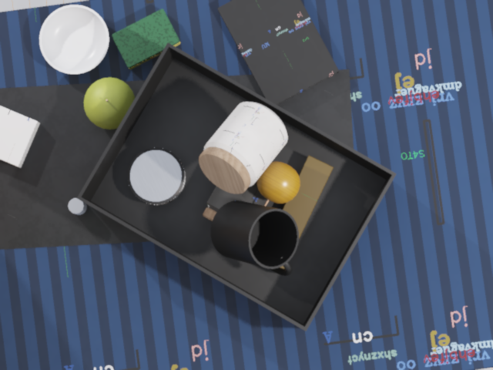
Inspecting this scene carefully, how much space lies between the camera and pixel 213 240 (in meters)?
2.222

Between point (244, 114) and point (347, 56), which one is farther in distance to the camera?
point (347, 56)

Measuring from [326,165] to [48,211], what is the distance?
428 millimetres

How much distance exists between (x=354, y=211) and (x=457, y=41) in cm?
30.2

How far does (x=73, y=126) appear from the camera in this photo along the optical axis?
7.728 feet

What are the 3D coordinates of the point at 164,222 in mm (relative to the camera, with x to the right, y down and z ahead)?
(-124, 56, 2342)

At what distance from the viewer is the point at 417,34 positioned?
2.355 metres

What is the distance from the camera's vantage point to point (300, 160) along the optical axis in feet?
7.690

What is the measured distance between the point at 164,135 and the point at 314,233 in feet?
0.892

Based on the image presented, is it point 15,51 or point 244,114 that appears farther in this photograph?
point 15,51

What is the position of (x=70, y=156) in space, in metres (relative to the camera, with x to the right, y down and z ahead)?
(-0.267, -0.044, 2.353)

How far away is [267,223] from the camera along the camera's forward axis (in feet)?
7.365

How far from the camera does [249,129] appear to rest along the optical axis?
2.173 meters

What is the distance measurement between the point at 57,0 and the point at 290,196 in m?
1.138

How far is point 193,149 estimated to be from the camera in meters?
2.347

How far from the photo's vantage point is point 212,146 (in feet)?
7.116
